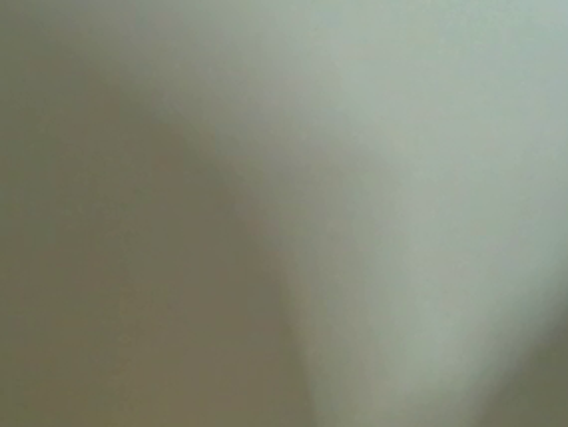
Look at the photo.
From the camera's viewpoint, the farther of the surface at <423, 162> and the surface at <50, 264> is the surface at <423, 162>.
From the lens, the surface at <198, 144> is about 7.6cm away.
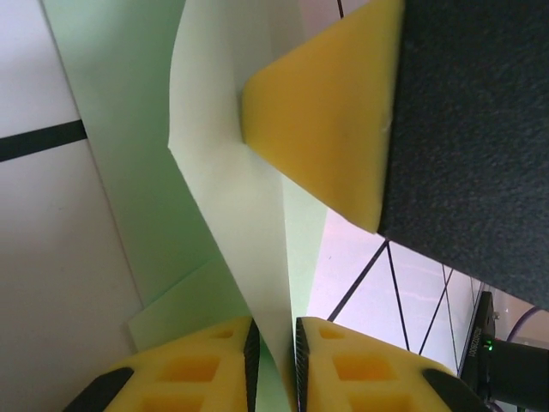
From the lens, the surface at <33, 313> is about 6.4cm away.
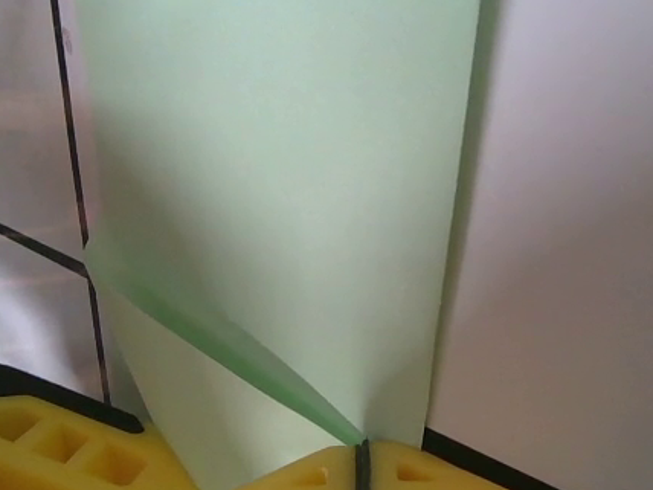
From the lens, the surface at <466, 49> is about 6.9cm away.
